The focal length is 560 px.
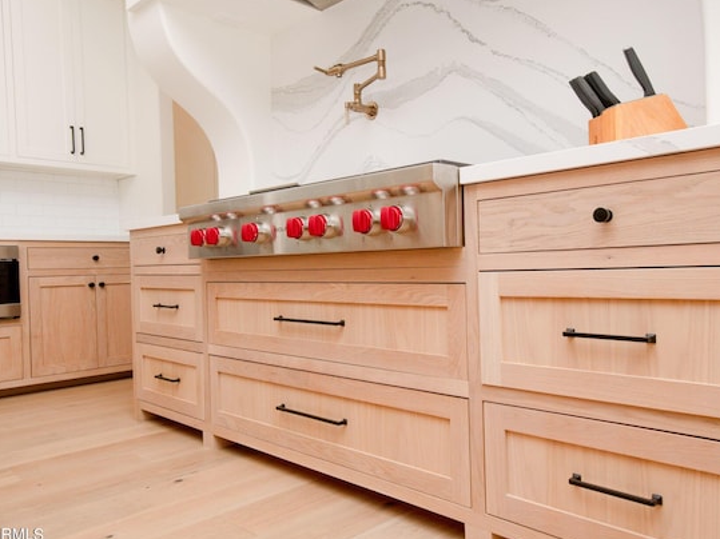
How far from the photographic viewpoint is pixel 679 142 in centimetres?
89

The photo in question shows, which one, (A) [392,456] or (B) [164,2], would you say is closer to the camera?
(A) [392,456]

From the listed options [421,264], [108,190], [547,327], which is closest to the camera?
[547,327]

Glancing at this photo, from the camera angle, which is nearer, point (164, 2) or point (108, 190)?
point (164, 2)

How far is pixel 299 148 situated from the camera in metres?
2.37

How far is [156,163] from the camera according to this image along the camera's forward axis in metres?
3.68

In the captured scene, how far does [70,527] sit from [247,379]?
0.61 m

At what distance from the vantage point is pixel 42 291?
125 inches

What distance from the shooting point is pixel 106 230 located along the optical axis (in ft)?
13.0

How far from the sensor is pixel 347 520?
1402 millimetres

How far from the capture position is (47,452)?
2.06 m

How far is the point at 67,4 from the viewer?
11.5 feet

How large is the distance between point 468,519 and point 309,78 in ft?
5.89

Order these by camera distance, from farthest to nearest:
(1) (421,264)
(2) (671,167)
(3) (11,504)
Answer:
(3) (11,504) > (1) (421,264) > (2) (671,167)

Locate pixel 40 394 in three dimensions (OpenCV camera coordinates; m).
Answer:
(-1.77, 0.69, 3.16)

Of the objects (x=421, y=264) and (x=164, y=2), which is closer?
(x=421, y=264)

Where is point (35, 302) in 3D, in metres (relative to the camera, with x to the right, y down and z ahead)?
(-1.78, 0.18, 3.15)

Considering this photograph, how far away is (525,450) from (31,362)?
2.91 meters

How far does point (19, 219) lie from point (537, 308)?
3.55m

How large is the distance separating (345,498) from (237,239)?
0.83 m

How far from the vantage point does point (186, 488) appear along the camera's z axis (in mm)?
1649

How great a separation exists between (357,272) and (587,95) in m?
0.68

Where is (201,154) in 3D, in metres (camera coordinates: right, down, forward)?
(-1.24, -0.90, 4.43)
